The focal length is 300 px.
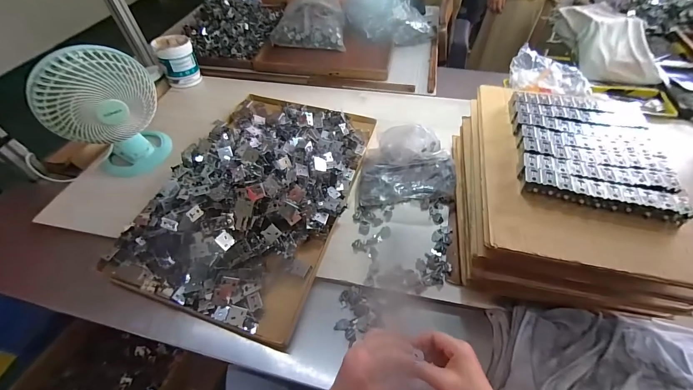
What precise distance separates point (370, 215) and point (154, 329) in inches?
19.41

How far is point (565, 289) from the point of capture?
461 millimetres

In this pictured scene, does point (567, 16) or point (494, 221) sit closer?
point (494, 221)

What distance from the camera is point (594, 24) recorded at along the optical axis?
1.120m

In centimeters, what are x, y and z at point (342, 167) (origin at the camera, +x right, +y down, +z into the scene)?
(-0.9, -6.5, 70.2)

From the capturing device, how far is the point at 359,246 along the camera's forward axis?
64.1 centimetres

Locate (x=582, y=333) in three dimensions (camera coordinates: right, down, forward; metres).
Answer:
(0.381, 0.224, 0.482)

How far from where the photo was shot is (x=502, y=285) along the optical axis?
56.1cm

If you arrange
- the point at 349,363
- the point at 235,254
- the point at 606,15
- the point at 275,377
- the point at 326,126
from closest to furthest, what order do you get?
the point at 349,363 < the point at 275,377 < the point at 235,254 < the point at 326,126 < the point at 606,15

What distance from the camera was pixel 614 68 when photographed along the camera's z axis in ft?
3.395

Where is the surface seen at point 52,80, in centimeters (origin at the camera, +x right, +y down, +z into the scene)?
(-56.7, -22.1, 57.4)

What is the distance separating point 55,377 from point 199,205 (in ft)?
3.204

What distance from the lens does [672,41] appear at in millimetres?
1112

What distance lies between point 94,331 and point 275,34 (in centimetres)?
130.2

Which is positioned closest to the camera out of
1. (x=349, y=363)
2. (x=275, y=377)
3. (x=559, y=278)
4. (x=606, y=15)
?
(x=349, y=363)

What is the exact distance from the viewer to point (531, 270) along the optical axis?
17.24 inches

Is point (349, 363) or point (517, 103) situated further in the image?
point (517, 103)

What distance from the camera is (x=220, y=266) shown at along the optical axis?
1.882ft

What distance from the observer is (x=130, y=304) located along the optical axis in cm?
62.2

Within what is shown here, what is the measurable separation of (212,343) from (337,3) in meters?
1.347

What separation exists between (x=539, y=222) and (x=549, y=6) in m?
1.710

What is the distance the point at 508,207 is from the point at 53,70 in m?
0.867

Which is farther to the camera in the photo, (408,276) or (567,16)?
(567,16)
